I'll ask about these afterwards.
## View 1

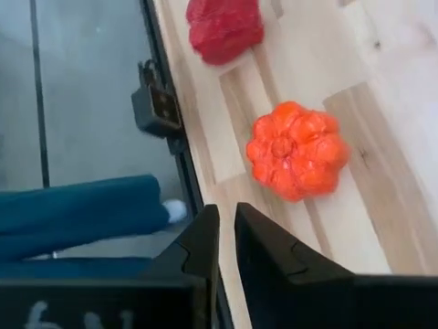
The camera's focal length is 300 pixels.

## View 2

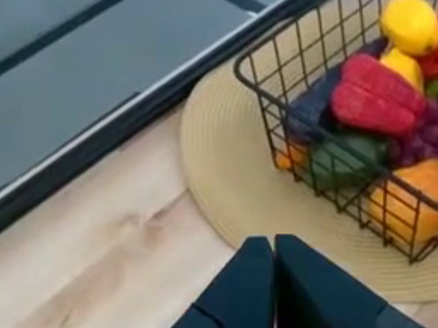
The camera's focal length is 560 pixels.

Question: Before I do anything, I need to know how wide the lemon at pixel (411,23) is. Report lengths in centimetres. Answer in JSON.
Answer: {"answer_cm": 6.3}

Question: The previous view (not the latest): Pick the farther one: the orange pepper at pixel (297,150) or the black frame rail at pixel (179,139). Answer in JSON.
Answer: {"answer": "black frame rail"}

